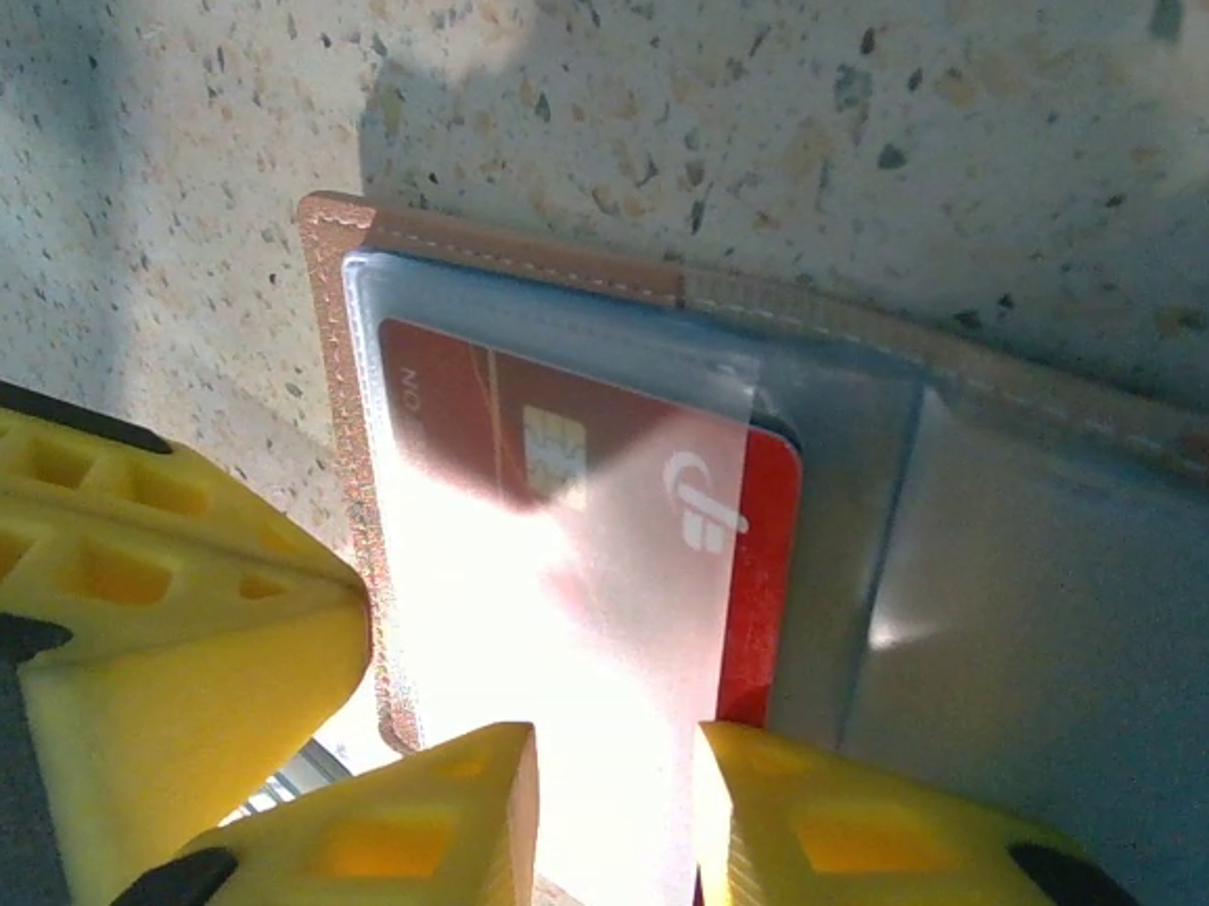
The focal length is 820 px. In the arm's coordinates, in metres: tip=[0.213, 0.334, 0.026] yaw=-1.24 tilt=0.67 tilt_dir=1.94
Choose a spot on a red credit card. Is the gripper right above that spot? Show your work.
Red credit card: pixel (588, 532)
Spot straight below the gripper: (659, 717)
Gap right in the image ≈ -0.010 m
Gap up in the image ≈ 0.023 m
Image right, in the arm's axes = (cos(yaw), sin(yaw)) = (cos(-1.24), sin(-1.24)) = (0.325, -0.946)
Image up, in the arm's axes = (-sin(yaw), cos(yaw)) = (0.946, 0.325)
Move = gap right * image right + gap up * image up = -0.010 * (0.325, -0.946) + 0.023 * (0.946, 0.325) = (0.019, 0.017) m
Goal = tip + move = (0.213, 0.334) + (0.019, 0.017) = (0.232, 0.351) m
Distance to move = sqrt(0.019^2 + 0.017^2) = 0.025 m
Lined up (within 0.02 m)? 0.025 >= 0.02, so no
